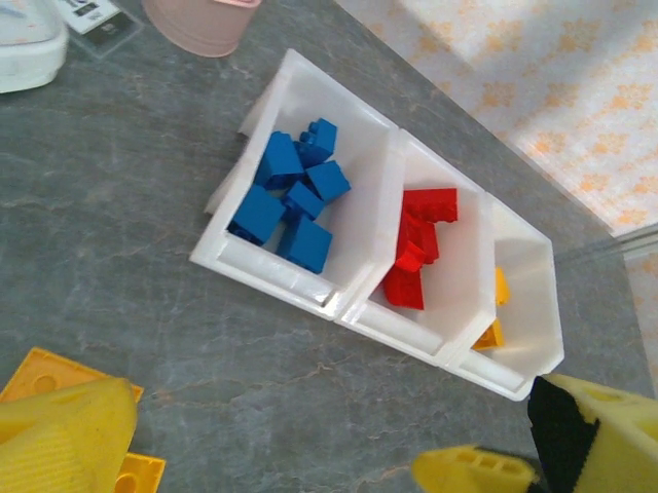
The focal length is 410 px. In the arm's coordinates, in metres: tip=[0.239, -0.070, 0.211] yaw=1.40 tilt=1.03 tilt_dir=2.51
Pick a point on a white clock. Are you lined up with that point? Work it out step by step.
White clock: at (33, 28)
Spot straight below the gripper: (135, 417)
Offset right in the image ≈ -0.109 m
Offset up in the image ≈ 0.227 m
Image right, in the arm's axes = (cos(yaw), sin(yaw)) = (cos(1.40), sin(1.40)) = (0.170, 0.985)
Image up, in the arm's axes = (-sin(yaw), cos(yaw)) = (-0.985, 0.170)
Move = offset right * image right + offset up * image up = -0.109 * (0.170, 0.985) + 0.227 * (-0.985, 0.170) = (-0.242, -0.069) m
Target = tip + move = (0.239, -0.070) + (-0.242, -0.069) = (-0.003, -0.139) m
Distance to move = sqrt((-0.242)^2 + (-0.069)^2) = 0.252 m
Lined up (within 0.02 m)? 0.252 >= 0.02, so no
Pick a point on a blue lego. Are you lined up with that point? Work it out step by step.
Blue lego: at (280, 169)
Spot straight below the gripper: (135, 417)
Offset right in the image ≈ 0.071 m
Offset up in the image ≈ 0.189 m
Image right, in the arm's axes = (cos(yaw), sin(yaw)) = (cos(1.40), sin(1.40)) = (0.170, 0.985)
Image up, in the arm's axes = (-sin(yaw), cos(yaw)) = (-0.985, 0.170)
Move = offset right * image right + offset up * image up = 0.071 * (0.170, 0.985) + 0.189 * (-0.985, 0.170) = (-0.174, 0.102) m
Target = tip + move = (0.239, -0.070) + (-0.174, 0.102) = (0.065, 0.032) m
Distance to move = sqrt((-0.174)^2 + 0.102^2) = 0.202 m
Lined up (within 0.02 m)? 0.202 >= 0.02, so no
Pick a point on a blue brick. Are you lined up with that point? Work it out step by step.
Blue brick: at (304, 243)
Spot straight below the gripper: (135, 417)
Offset right in the image ≈ 0.097 m
Offset up in the image ≈ 0.128 m
Image right, in the arm's axes = (cos(yaw), sin(yaw)) = (cos(1.40), sin(1.40)) = (0.170, 0.985)
Image up, in the arm's axes = (-sin(yaw), cos(yaw)) = (-0.985, 0.170)
Move = offset right * image right + offset up * image up = 0.097 * (0.170, 0.985) + 0.128 * (-0.985, 0.170) = (-0.110, 0.117) m
Target = tip + move = (0.239, -0.070) + (-0.110, 0.117) = (0.129, 0.047) m
Distance to move = sqrt((-0.110)^2 + 0.117^2) = 0.161 m
Lined up (within 0.02 m)? 0.161 >= 0.02, so no
